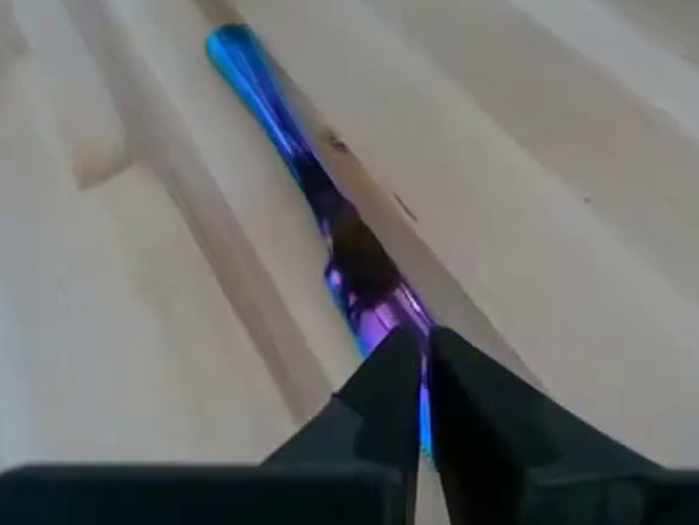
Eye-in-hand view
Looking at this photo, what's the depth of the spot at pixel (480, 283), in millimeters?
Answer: Its depth is about 161 mm.
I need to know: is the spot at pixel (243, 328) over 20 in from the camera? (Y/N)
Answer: N
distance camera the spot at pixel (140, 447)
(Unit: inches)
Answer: 6.2 in.
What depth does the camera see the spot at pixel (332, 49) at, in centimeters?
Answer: Looks like 23.0 cm.
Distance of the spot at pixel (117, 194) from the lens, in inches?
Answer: Approximately 8.3 in.
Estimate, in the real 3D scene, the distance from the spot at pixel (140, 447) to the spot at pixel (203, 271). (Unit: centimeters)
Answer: approx 5.6 cm
